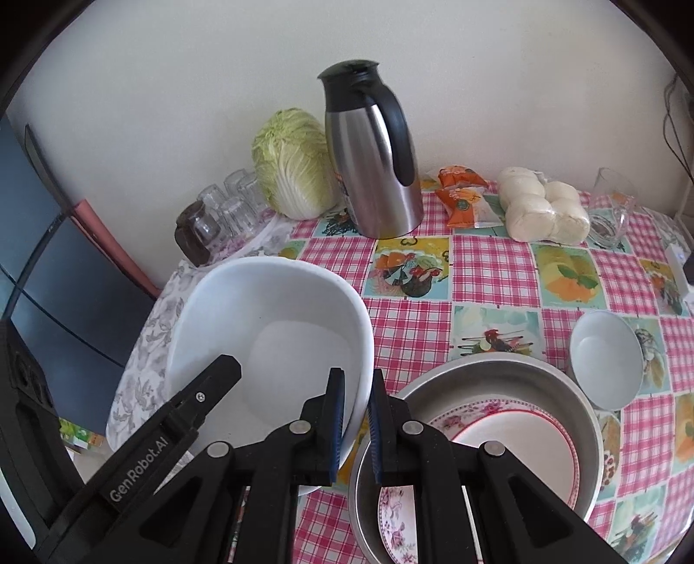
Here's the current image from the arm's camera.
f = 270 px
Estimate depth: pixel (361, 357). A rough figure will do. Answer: 0.11 meters
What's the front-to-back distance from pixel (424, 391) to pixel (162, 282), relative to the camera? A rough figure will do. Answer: 1.04 meters
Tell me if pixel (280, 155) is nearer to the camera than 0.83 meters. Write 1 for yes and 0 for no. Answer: 1
